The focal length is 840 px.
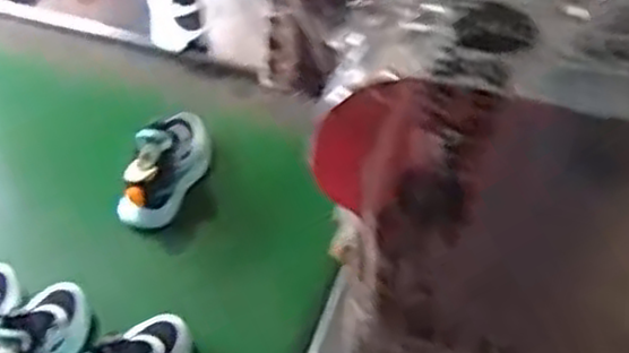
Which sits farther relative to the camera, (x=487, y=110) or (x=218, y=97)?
(x=218, y=97)

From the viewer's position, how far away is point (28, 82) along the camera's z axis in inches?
54.72

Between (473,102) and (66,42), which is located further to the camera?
(66,42)

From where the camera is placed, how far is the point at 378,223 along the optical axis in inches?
15.57

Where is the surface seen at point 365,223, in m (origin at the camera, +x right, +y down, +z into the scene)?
(0.024, 0.022, 0.397)

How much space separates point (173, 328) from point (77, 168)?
0.476 meters

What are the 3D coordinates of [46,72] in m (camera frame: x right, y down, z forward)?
(-0.452, -0.175, 1.399)

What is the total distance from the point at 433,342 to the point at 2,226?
3.485ft

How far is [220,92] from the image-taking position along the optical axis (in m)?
1.364

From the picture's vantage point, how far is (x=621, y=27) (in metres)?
0.348

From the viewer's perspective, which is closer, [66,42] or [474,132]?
[474,132]

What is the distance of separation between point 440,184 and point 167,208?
0.801 metres

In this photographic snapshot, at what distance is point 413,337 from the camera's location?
1.463 feet

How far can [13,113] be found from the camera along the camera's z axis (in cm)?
137.0

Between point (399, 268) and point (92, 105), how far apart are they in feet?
3.506

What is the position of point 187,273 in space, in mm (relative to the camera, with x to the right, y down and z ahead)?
(-173, 132, 1134)

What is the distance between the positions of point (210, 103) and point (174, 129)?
149 mm

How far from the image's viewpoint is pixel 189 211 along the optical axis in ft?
3.930

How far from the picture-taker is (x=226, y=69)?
4.522ft

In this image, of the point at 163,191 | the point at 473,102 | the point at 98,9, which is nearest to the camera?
the point at 473,102

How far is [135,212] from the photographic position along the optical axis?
3.672 feet

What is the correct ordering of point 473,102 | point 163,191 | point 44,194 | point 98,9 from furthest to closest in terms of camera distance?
point 98,9
point 44,194
point 163,191
point 473,102

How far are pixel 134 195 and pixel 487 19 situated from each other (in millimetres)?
807
